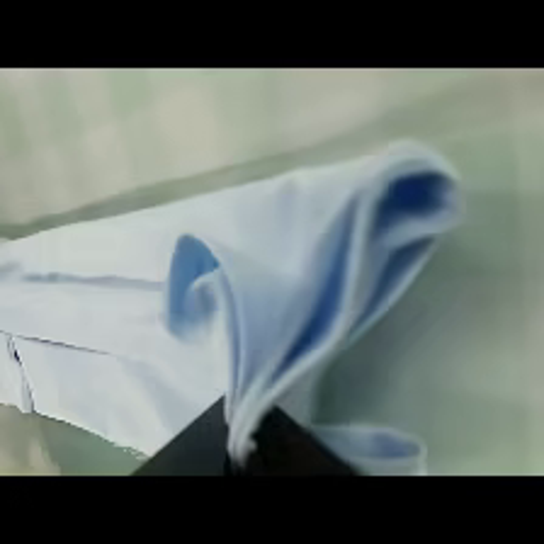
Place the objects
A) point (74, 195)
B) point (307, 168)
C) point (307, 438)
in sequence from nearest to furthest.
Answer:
point (307, 438) < point (307, 168) < point (74, 195)

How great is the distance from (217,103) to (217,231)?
0.055m

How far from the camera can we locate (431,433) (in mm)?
208

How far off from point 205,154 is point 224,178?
0.014 metres

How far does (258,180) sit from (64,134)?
16.9 centimetres

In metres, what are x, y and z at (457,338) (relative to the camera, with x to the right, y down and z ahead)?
(0.074, 0.012, 0.187)

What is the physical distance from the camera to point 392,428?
8.72 inches

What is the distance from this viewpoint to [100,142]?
0.313m

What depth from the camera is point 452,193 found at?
0.172 meters

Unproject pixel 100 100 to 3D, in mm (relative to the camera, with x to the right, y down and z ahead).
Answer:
(-72, -108, 297)

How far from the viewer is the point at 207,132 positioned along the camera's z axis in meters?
0.241

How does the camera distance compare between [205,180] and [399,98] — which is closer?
[399,98]

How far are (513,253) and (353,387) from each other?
89mm

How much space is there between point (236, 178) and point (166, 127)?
49mm

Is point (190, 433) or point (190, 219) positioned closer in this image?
point (190, 433)

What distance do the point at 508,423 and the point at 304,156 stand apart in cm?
11.7

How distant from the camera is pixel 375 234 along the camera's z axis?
19.5cm

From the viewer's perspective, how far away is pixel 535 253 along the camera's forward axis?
0.524 feet

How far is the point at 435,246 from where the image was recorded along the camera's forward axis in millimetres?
182

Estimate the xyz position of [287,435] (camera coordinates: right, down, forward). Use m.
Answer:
(0.014, 0.037, 0.155)

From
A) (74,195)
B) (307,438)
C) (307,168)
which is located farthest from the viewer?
(74,195)

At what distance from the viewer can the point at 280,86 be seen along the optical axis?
20.2 centimetres

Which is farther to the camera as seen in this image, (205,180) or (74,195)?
(74,195)
